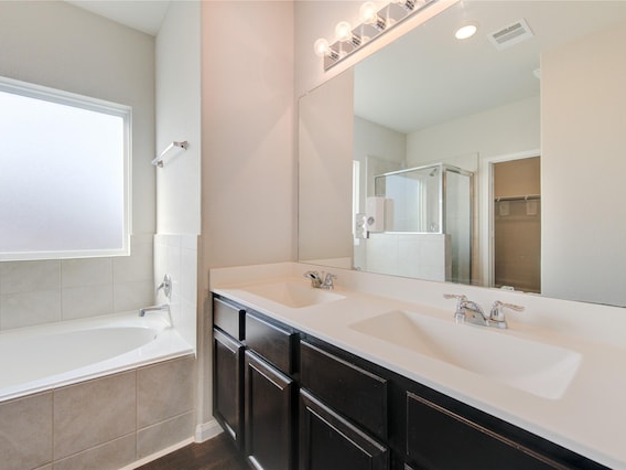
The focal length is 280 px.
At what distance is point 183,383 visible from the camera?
1494 mm

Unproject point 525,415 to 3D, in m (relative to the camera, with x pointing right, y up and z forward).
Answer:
(0.35, -0.30, 0.48)

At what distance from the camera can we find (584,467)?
43 cm

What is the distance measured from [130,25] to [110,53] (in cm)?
29

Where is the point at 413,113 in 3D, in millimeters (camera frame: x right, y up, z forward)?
(454, 553, 1275)

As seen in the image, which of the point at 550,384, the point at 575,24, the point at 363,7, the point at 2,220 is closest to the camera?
the point at 550,384

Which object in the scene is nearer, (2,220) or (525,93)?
(525,93)

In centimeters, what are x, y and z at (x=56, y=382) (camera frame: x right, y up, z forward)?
(-113, -65, 117)

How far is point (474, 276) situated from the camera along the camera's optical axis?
3.51ft

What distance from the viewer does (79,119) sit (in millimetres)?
2028

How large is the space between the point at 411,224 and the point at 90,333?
7.04 feet

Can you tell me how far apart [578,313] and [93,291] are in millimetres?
2664

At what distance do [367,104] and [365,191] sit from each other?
0.46 metres

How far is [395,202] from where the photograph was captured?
4.50 feet

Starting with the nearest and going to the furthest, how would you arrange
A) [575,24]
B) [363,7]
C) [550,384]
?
[550,384], [575,24], [363,7]

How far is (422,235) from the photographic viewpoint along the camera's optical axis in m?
1.25

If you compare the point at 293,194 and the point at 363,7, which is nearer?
the point at 363,7

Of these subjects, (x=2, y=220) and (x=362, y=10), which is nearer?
(x=362, y=10)

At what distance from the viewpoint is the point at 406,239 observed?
1.31m

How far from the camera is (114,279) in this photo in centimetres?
207

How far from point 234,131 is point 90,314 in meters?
1.72

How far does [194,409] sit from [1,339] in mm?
1266

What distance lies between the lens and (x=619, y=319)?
79cm
